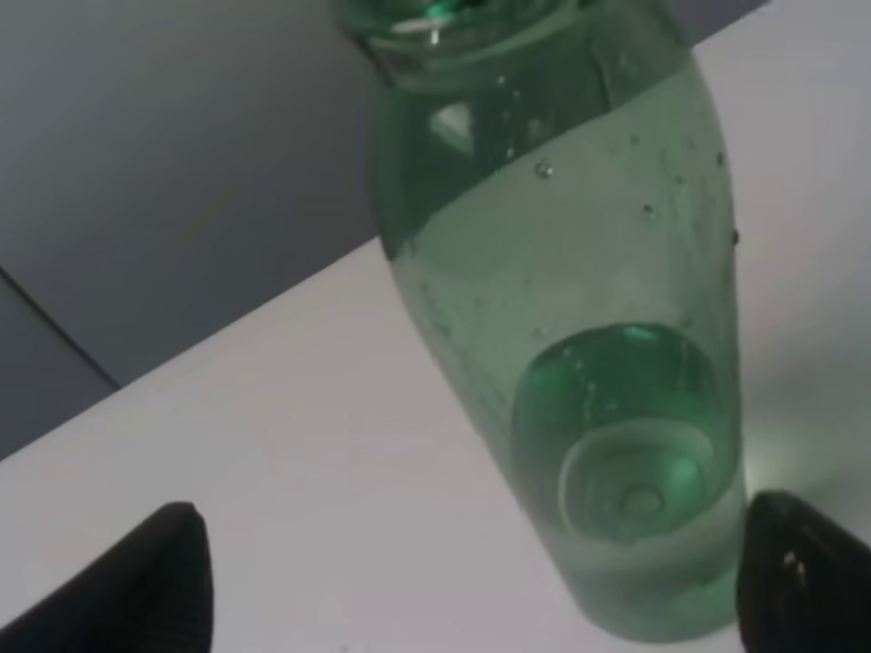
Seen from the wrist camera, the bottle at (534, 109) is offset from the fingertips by 1.0 centimeters right.
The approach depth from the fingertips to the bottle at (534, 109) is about 2.3 centimeters.
